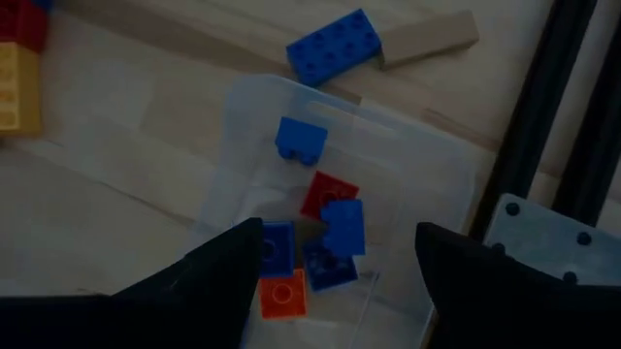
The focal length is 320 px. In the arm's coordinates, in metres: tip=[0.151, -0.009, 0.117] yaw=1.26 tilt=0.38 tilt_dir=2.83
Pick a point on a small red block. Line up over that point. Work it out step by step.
Small red block: pixel (281, 290)
Spot straight below the gripper: (331, 211)
Gap right in the image ≈ -0.032 m
Gap up in the image ≈ -0.057 m
Image right, in the arm's axes = (cos(yaw), sin(yaw)) = (cos(1.26), sin(1.26)) = (0.306, 0.952)
Image up, in the arm's axes = (-sin(yaw), cos(yaw)) = (-0.952, 0.306)
Move = gap right · image right + gap up · image up = -0.032 · (0.306, 0.952) + (-0.057) · (-0.952, 0.306) = (0.044, -0.048) m
New position = tip + move = (0.151, -0.009) + (0.044, -0.048) = (0.195, -0.057) m
Length of the move = √(0.044² + (-0.048)²) = 0.065 m
Lined up already (within 0.02 m)? 0.065 ≥ 0.02, so no
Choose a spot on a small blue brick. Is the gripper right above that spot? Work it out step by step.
Small blue brick: pixel (343, 44)
Spot straight below the gripper: (331, 211)
Gap right in the image ≈ 0.012 m
Gap up in the image ≈ 0.117 m
Image right, in the arm's axes = (cos(yaw), sin(yaw)) = (cos(1.26), sin(1.26)) = (0.306, 0.952)
Image up, in the arm's axes = (-sin(yaw), cos(yaw)) = (-0.952, 0.306)
Move = gap right · image right + gap up · image up = 0.012 · (0.306, 0.952) + 0.117 · (-0.952, 0.306) = (-0.108, 0.047) m
New position = tip + move = (0.151, -0.009) + (-0.108, 0.047) = (0.043, 0.038) m
Length of the move = √((-0.108)² + 0.047²) = 0.118 m
Lined up (within 0.02 m)? 0.118 ≥ 0.02, so no
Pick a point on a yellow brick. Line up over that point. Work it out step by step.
Yellow brick: pixel (20, 103)
Spot straight below the gripper: (331, 211)
Gap right in the image ≈ -0.220 m
Gap up in the image ≈ 0.073 m
Image right, in the arm's axes = (cos(yaw), sin(yaw)) = (cos(1.26), sin(1.26)) = (0.306, 0.952)
Image up, in the arm's axes = (-sin(yaw), cos(yaw)) = (-0.952, 0.306)
Move = gap right · image right + gap up · image up = -0.220 · (0.306, 0.952) + 0.073 · (-0.952, 0.306) = (-0.137, -0.187) m
New position = tip + move = (0.151, -0.009) + (-0.137, -0.187) = (0.014, -0.196) m
Length of the move = √((-0.137)² + (-0.187)²) = 0.232 m
Lined up already (within 0.02 m)? 0.232 ≥ 0.02, so no
